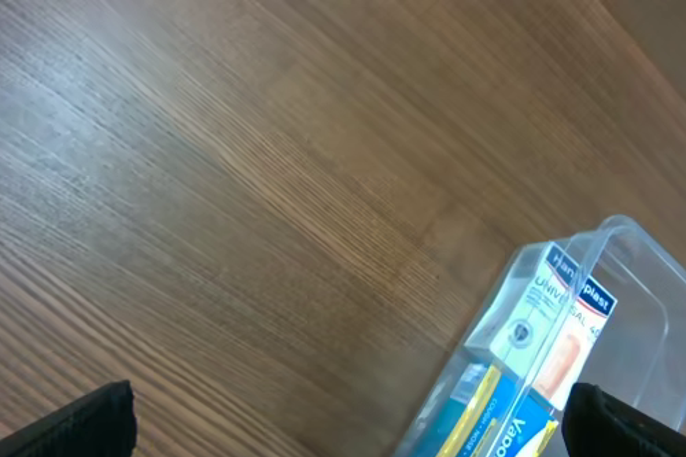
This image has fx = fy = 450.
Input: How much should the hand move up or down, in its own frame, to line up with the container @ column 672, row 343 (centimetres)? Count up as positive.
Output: -14.6
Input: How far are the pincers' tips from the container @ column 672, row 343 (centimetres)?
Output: 35.4
